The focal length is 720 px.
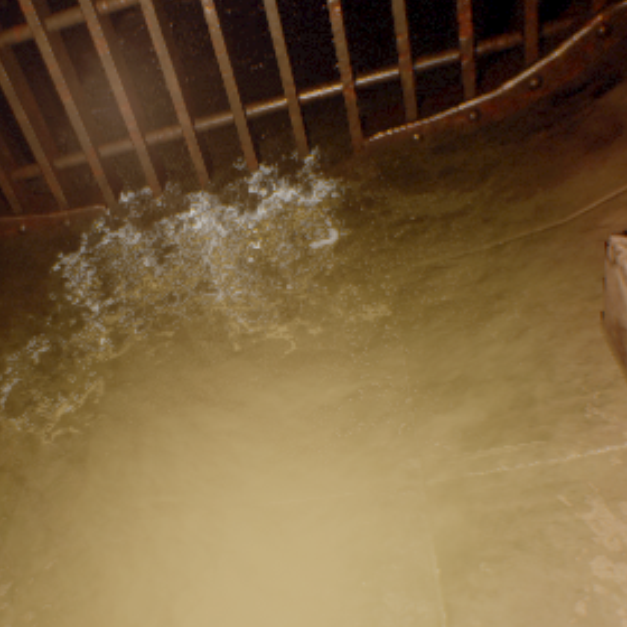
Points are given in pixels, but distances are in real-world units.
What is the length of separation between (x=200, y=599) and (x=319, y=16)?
6208 mm

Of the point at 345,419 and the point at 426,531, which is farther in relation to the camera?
the point at 345,419

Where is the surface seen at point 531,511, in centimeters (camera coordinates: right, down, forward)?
(63, 60, 218)

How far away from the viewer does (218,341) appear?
3.44m

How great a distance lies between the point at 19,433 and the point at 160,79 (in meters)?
4.43

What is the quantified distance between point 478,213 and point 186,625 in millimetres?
2287

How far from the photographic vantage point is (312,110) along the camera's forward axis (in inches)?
215

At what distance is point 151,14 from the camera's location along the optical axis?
380 centimetres

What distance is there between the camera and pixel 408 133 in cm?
417

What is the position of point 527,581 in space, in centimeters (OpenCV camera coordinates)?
(58, 75, 200)

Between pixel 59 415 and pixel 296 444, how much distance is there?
1.23 m

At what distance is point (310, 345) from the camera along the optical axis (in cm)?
327

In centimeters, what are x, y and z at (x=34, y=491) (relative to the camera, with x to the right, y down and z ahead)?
(-120, 76, 285)

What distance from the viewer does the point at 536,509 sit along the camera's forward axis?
7.16 ft

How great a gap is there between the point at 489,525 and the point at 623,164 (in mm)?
1813

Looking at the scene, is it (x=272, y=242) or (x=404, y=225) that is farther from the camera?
(x=272, y=242)

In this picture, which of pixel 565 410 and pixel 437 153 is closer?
pixel 565 410

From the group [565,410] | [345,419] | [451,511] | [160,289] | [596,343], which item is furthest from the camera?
[160,289]

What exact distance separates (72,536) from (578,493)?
1.79m

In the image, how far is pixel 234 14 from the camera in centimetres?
818

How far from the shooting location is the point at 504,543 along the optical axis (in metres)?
2.11

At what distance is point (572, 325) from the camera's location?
108 inches

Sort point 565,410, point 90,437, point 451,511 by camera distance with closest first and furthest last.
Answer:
point 451,511, point 565,410, point 90,437
